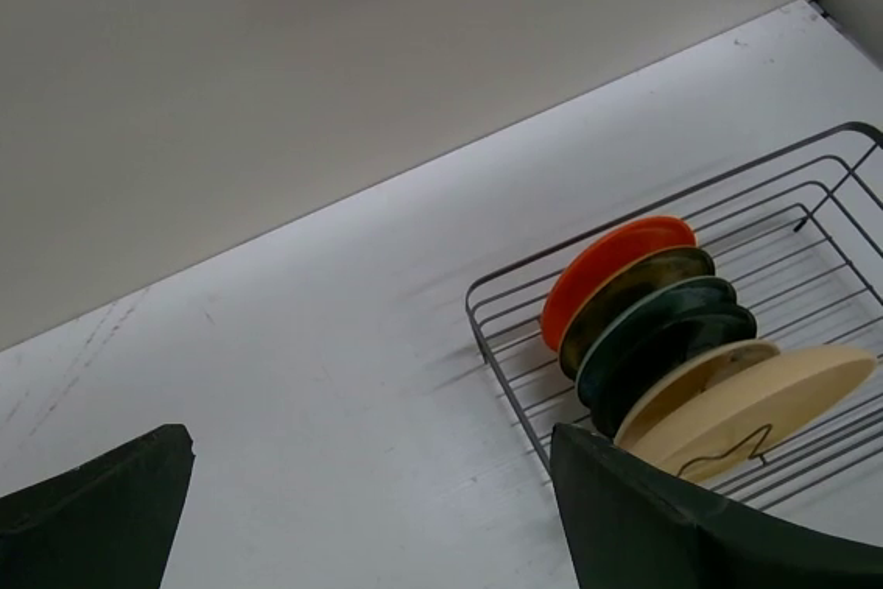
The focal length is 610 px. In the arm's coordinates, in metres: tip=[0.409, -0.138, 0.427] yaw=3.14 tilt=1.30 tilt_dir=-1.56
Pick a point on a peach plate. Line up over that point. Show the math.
Peach plate: pixel (766, 405)
Spot straight below the gripper: (407, 578)
Gap right in the image ≈ 0.234 m
Gap up in the image ≈ 0.085 m
Image right, in the arm's axes = (cos(yaw), sin(yaw)) = (cos(3.14), sin(3.14)) = (-1.000, 0.002)
Image up, in the arm's axes = (-sin(yaw), cos(yaw)) = (-0.002, -1.000)
Move = gap right × image right + gap up × image up = 0.234 × (-1.000, 0.002) + 0.085 × (-0.002, -1.000) = (-0.234, -0.085) m
Target = tip + move = (0.409, -0.138) + (-0.234, -0.085) = (0.175, -0.223) m
Length of the move = √((-0.234)² + (-0.085)²) = 0.249 m
Lined up already (within 0.02 m)? 0.249 ≥ 0.02, so no
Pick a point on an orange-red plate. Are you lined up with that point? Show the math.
Orange-red plate: pixel (609, 268)
Spot straight below the gripper: (407, 578)
Gap right in the image ≈ 0.168 m
Gap up in the image ≈ 0.220 m
Image right, in the arm's axes = (cos(yaw), sin(yaw)) = (cos(3.14), sin(3.14)) = (-1.000, 0.002)
Image up, in the arm's axes = (-sin(yaw), cos(yaw)) = (-0.002, -1.000)
Move = gap right × image right + gap up × image up = 0.168 × (-1.000, 0.002) + 0.220 × (-0.002, -1.000) = (-0.168, -0.220) m
Target = tip + move = (0.409, -0.138) + (-0.168, -0.220) = (0.241, -0.358) m
Length of the move = √((-0.168)² + (-0.220)²) = 0.277 m
Lined up (within 0.02 m)? 0.277 ≥ 0.02, so no
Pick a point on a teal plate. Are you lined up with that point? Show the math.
Teal plate: pixel (637, 324)
Spot straight below the gripper: (407, 578)
Gap right in the image ≈ 0.181 m
Gap up in the image ≈ 0.168 m
Image right, in the arm's axes = (cos(yaw), sin(yaw)) = (cos(3.14), sin(3.14)) = (-1.000, 0.002)
Image up, in the arm's axes = (-sin(yaw), cos(yaw)) = (-0.002, -1.000)
Move = gap right × image right + gap up × image up = 0.181 × (-1.000, 0.002) + 0.168 × (-0.002, -1.000) = (-0.181, -0.168) m
Target = tip + move = (0.409, -0.138) + (-0.181, -0.168) = (0.228, -0.306) m
Length of the move = √((-0.181)² + (-0.168)²) = 0.247 m
Lined up (within 0.02 m)? 0.247 ≥ 0.02, so no
